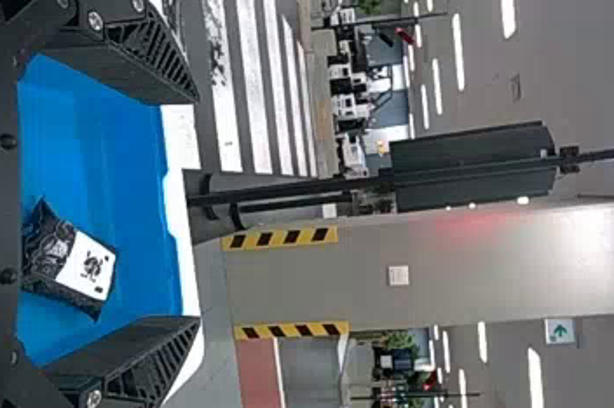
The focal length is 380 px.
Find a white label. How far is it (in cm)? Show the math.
Pixel: (86, 274)
Opposite edges: (79, 292), (100, 246)
Size in pixels = √((100 - 79)² + (292 - 246)²) = 51 px
True size ≈ 5.5 cm
Depth = focal length · true size / size in pixels = 380 · 5.5 / 51 = 41.0 cm
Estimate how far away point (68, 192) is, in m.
0.430
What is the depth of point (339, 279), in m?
2.496
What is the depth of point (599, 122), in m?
2.712
